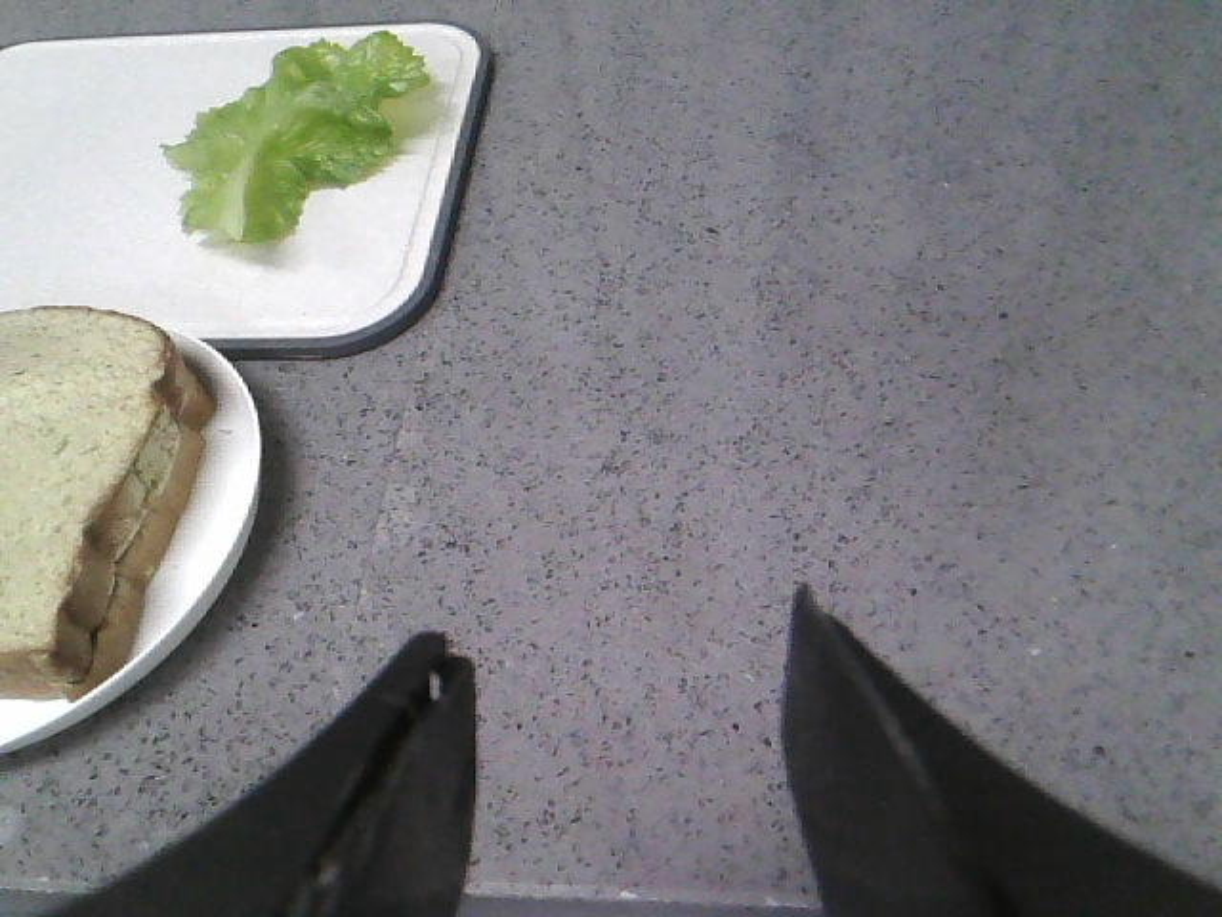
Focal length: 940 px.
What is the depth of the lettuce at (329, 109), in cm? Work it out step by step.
Actual size ≈ 14.1 cm
Edges: (184, 219), (412, 48)
Size in pixels = sqrt((412 - 184)^2 + (219 - 48)^2) = 285 px
Distance = focal length * actual size / size in pixels = 940 * 14.1 / 285 = 46.5 cm
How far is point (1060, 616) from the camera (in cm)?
29.8
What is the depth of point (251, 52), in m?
0.53
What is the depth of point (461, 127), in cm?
47.0
